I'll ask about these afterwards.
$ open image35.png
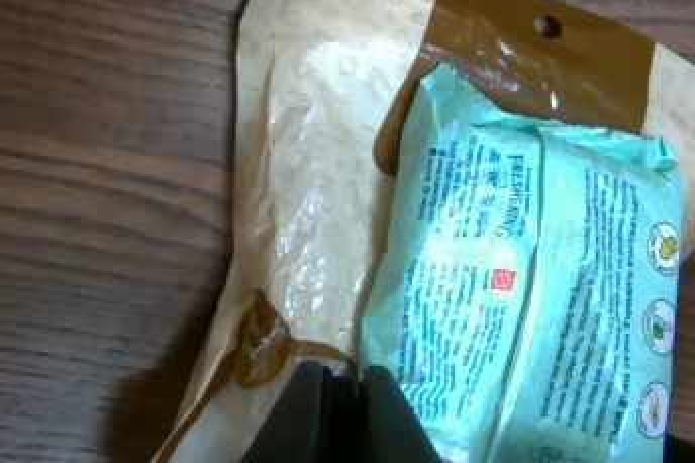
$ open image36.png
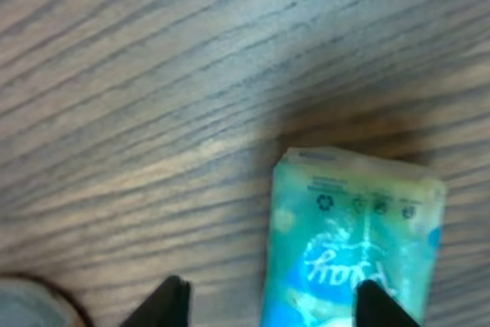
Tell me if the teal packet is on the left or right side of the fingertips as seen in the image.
right

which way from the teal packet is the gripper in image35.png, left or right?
left

